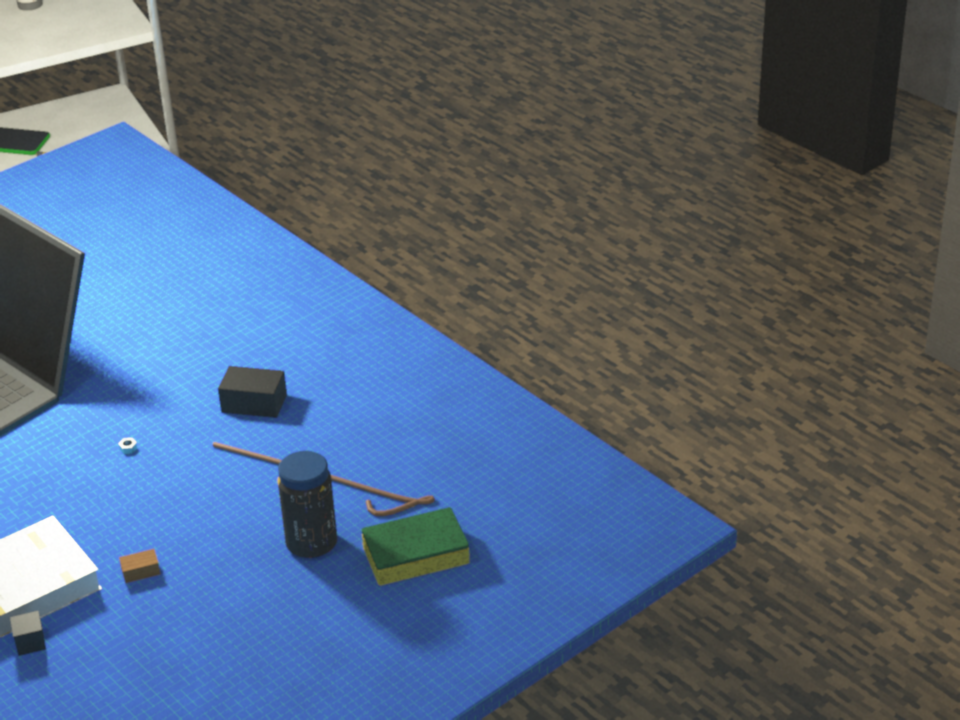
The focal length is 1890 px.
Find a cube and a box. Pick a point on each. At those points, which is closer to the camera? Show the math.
Cube: at (28, 633), depth ≈ 208.4 cm
Box: at (252, 391), depth ≈ 240.4 cm
Comparison: 208.4 < 240.4
Closer to the camera: cube
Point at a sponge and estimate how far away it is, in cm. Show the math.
Pixel: (415, 546)
Opposite edges: (367, 557), (463, 533)
Span in the image = sqrt((463 - 367)^2 + (557 - 533)^2) = 99 px
Real span ≈ 11.5 cm
Depth = focal length * real span / span in the image = 1890 * 11.5 / 99 = 219.5 cm
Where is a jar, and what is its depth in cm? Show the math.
Pixel: (307, 504)
Opposite edges: (301, 451), (313, 557)
Span in the image = sqrt((313 - 301)^2 + (557 - 451)^2) = 107 px
Real span ≈ 12.9 cm
Depth = focal length * real span / span in the image = 1890 * 12.9 / 107 = 227.9 cm
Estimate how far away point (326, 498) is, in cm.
216.5
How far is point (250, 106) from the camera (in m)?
4.36
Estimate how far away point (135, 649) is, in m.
2.10
